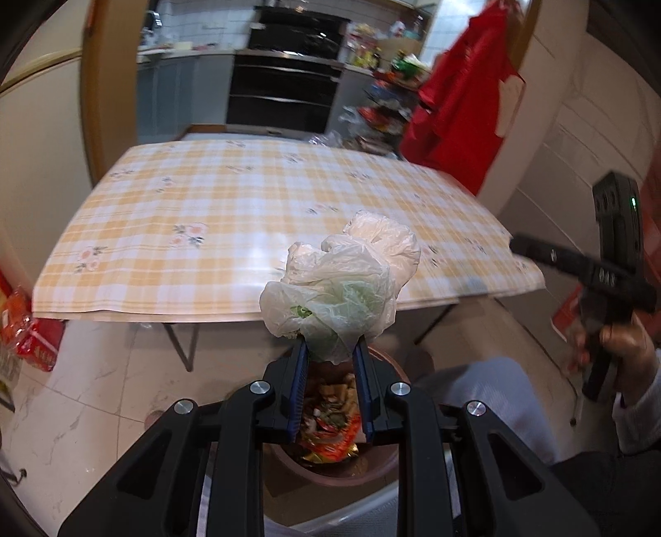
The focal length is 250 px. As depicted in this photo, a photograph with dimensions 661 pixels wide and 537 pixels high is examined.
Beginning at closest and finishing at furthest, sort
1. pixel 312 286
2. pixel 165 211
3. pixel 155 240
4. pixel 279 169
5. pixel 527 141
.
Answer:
pixel 312 286 < pixel 155 240 < pixel 165 211 < pixel 279 169 < pixel 527 141

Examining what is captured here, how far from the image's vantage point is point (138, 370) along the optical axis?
1.930 ft

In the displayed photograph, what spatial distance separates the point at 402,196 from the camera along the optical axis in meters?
0.626

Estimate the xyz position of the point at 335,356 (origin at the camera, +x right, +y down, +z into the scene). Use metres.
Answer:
(0.003, 0.040, 0.121)

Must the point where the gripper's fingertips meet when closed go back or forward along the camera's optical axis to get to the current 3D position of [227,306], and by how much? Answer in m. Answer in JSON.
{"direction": "forward", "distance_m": 0.168}

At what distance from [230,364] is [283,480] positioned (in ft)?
1.258

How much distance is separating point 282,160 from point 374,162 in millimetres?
303

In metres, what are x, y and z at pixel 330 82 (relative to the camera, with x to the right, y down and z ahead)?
(0.012, -1.585, 1.663)

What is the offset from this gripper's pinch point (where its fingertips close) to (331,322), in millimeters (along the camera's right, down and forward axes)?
(2, -13, -17)

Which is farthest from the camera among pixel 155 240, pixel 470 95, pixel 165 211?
pixel 470 95

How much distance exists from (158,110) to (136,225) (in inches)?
54.62

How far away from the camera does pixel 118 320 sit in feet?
0.805

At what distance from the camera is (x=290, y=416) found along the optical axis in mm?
71

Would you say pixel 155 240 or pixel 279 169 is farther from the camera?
pixel 279 169

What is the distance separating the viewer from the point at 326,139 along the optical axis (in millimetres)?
1562

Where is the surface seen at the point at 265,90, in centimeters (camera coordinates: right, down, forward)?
(-52.6, -151.8, 164.7)

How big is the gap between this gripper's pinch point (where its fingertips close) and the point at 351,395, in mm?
307

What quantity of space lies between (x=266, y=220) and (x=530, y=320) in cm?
146.4

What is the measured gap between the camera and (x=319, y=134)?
2055 mm

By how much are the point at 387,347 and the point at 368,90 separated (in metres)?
1.663

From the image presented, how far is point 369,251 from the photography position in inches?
5.20

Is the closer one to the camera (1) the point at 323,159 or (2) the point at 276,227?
(2) the point at 276,227

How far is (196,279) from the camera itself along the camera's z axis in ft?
1.017

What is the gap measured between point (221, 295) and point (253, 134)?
2124 millimetres

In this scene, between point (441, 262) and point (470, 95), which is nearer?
point (441, 262)

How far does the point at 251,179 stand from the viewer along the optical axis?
505mm

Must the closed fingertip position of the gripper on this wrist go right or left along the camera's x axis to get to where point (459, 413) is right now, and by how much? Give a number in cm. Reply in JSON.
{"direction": "right", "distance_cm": 4.2}
